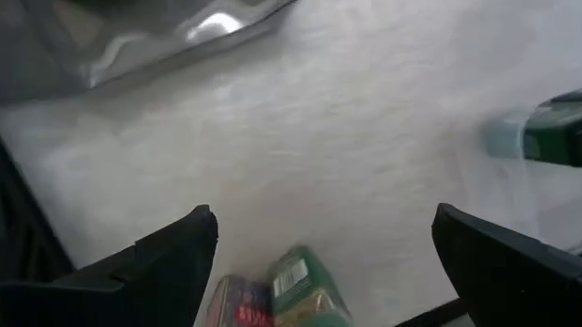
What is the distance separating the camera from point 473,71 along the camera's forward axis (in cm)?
26.7

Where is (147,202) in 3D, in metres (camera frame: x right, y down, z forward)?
(-0.121, 0.033, 0.257)

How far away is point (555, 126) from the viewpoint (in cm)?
19.4

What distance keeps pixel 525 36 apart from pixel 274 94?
0.230m

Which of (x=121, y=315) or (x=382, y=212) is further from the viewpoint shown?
(x=382, y=212)

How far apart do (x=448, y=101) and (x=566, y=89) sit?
0.391 ft

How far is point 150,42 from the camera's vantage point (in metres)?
0.235

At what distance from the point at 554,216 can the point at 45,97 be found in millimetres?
472

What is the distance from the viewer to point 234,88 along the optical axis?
0.248 meters

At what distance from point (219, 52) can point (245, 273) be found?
0.193 meters

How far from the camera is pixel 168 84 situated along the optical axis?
24.2cm

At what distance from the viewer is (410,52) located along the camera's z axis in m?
0.258

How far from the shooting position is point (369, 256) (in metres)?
0.288

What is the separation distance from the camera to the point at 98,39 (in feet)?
0.755

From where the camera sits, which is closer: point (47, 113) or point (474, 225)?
point (474, 225)

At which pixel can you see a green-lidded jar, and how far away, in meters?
(303, 295), 0.188 meters

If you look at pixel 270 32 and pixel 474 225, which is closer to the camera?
pixel 474 225

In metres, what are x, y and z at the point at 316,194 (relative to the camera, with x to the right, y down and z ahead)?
(0.023, 0.027, 0.272)
